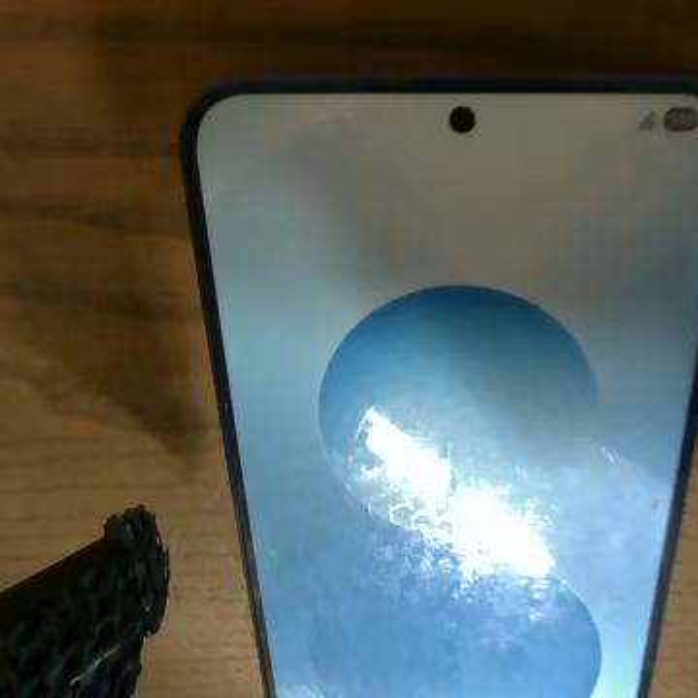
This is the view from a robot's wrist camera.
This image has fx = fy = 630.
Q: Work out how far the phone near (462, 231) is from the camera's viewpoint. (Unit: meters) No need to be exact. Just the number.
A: 0.09
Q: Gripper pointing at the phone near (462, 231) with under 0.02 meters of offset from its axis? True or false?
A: False.
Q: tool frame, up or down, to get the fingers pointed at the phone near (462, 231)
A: up
